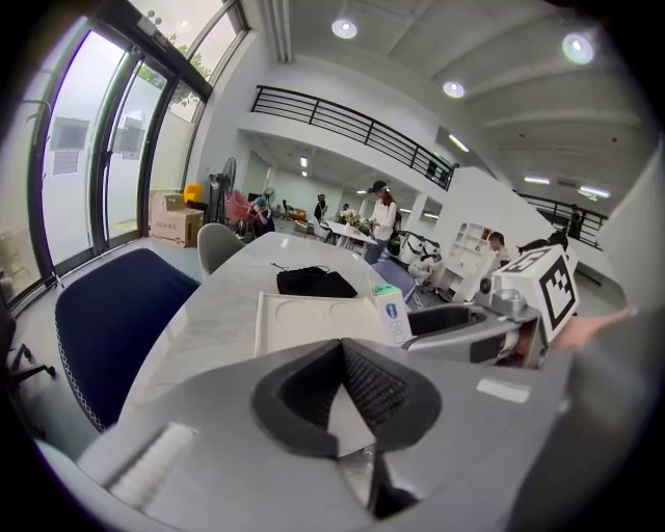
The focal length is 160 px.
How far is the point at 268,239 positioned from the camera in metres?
0.804

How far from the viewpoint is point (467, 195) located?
304.7 cm

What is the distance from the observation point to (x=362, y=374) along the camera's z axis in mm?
79

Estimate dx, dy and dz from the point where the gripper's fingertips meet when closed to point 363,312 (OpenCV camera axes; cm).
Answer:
(5.0, 5.0, 21.6)

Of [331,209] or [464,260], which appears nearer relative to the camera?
[464,260]

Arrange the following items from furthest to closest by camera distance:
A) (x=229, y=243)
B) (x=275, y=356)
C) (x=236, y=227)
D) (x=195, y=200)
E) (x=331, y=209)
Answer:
1. (x=331, y=209)
2. (x=236, y=227)
3. (x=195, y=200)
4. (x=229, y=243)
5. (x=275, y=356)

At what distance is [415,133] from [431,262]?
329.3 cm

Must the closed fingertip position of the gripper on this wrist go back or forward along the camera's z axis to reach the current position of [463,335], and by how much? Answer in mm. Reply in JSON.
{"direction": "back", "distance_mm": 20}

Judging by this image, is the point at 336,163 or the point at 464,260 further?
the point at 336,163

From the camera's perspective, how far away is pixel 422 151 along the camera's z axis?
3299mm

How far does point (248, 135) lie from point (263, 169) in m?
1.684

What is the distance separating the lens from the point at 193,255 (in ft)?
5.335

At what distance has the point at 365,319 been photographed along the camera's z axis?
0.305 m

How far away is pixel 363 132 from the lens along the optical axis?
303.6 cm

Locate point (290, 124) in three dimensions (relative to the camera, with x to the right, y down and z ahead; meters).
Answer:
(-1.007, -3.106, 2.719)

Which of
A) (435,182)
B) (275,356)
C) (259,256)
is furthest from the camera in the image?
(435,182)

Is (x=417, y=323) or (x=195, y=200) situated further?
(x=195, y=200)

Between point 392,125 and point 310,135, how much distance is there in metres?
2.015

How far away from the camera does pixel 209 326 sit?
23.9cm

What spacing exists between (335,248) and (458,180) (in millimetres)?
4574

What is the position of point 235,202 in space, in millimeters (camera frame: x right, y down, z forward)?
(-1997, -1234, 2690)

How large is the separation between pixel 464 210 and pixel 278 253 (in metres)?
4.359

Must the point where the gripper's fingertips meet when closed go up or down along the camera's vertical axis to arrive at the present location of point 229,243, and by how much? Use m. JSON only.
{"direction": "up", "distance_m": 0.154}

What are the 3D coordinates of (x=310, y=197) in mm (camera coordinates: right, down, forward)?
(-891, -2296, 5159)

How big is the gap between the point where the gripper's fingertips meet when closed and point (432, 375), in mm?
68

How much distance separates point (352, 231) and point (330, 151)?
2.389 meters

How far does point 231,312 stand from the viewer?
0.292m
